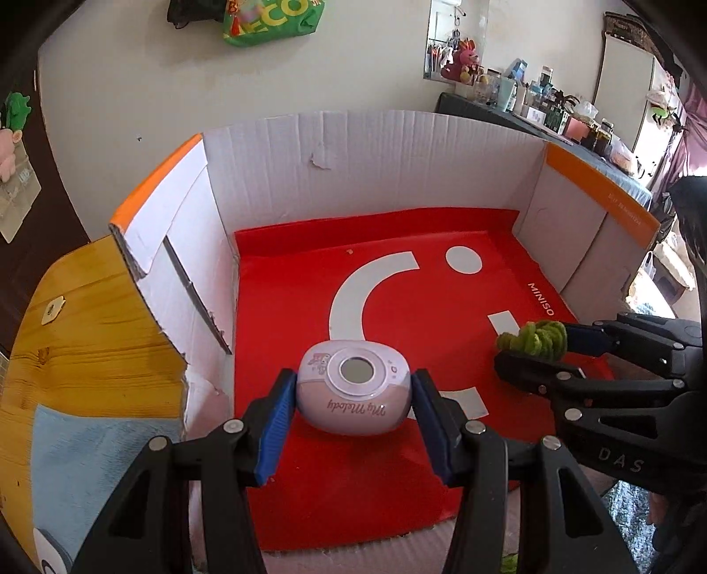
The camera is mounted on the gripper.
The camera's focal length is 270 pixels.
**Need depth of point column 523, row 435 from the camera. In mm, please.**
118 mm

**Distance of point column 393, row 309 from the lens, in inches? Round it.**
7 in

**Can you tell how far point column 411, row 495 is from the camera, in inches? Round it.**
4 in

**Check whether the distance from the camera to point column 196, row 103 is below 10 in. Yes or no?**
no

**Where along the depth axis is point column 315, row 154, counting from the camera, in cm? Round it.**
16 cm

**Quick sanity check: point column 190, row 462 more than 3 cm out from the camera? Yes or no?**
yes

